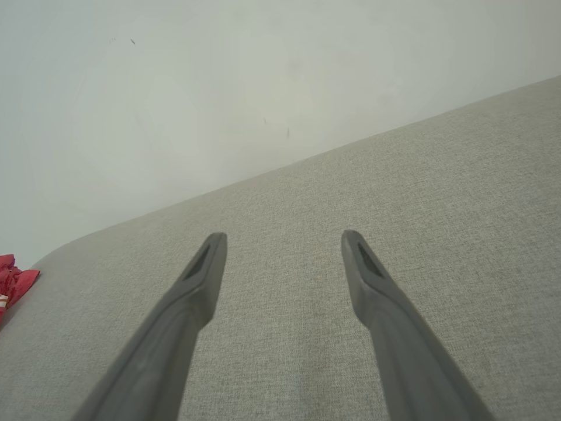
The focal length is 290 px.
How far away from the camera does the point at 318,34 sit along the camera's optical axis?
19.40 inches

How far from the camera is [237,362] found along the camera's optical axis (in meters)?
0.192

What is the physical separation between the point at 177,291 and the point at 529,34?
0.642m

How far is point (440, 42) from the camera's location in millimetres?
472

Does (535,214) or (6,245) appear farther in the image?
(6,245)

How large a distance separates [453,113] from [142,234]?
18.16 inches

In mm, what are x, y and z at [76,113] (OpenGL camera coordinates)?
(-422, 200, -618)

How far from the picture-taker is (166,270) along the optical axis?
1.039ft

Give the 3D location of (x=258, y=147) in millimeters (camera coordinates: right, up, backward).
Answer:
(-45, 131, -611)

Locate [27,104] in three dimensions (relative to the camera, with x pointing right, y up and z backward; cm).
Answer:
(-52.7, 22.1, -61.7)

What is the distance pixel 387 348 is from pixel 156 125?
2.124 ft

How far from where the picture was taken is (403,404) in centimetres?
5.6

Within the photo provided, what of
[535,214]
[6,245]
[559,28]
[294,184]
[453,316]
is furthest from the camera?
[6,245]

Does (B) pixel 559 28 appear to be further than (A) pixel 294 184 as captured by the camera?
Yes

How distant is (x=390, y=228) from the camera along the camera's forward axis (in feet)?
0.753

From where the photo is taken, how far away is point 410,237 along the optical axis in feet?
0.698

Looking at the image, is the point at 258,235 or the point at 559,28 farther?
the point at 559,28

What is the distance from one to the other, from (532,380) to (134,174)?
29.16 inches

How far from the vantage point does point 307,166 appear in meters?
0.402

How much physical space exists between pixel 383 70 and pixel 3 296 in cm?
70.1

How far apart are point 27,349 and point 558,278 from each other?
0.485m

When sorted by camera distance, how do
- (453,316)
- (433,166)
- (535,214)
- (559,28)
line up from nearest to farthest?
1. (453,316)
2. (535,214)
3. (433,166)
4. (559,28)

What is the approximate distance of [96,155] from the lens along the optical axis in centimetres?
66.6
